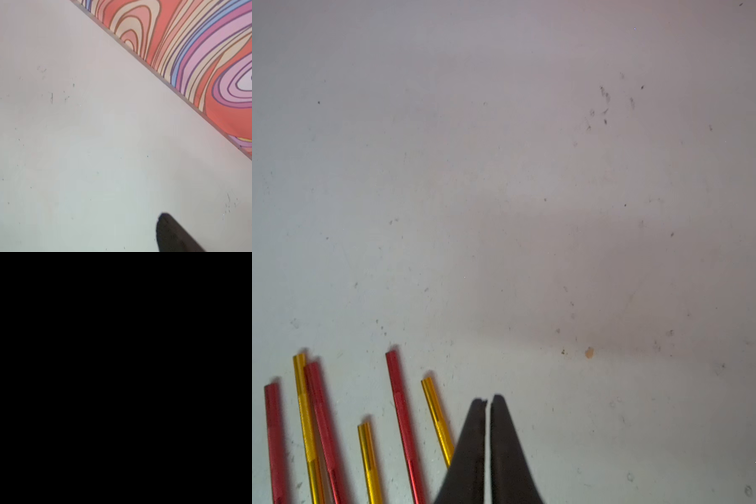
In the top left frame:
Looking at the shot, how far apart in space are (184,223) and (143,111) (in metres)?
0.21

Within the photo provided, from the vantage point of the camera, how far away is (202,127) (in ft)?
2.16

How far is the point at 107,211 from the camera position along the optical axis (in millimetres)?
384

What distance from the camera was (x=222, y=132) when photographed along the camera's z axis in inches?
30.16

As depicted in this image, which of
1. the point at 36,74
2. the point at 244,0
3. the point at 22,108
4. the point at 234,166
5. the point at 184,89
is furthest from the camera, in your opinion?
the point at 234,166

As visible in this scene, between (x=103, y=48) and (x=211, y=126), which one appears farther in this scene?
(x=211, y=126)

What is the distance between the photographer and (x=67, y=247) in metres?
0.32

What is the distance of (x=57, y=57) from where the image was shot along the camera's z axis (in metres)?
0.38

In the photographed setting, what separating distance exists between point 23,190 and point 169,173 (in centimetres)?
31.0

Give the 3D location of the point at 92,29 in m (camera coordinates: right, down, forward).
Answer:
(-0.069, -0.188, 0.462)

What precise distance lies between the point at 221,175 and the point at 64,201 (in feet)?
1.45

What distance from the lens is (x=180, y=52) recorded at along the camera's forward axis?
566 millimetres

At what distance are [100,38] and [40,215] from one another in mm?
335

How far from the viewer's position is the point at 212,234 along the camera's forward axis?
563 millimetres

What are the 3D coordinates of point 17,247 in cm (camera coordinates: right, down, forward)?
(-13.2, 13.6, 27.4)

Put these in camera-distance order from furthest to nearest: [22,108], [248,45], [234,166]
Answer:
1. [234,166]
2. [248,45]
3. [22,108]

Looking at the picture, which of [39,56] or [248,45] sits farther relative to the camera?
[248,45]

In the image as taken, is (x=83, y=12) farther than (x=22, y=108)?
Yes

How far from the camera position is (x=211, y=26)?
1.662 ft

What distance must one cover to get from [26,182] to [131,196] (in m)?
0.19

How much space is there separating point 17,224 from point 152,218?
246mm

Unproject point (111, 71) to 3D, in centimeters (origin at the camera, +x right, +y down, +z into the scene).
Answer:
(-3.1, -10.6, 47.2)

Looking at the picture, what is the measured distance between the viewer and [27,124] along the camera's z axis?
12.41 inches
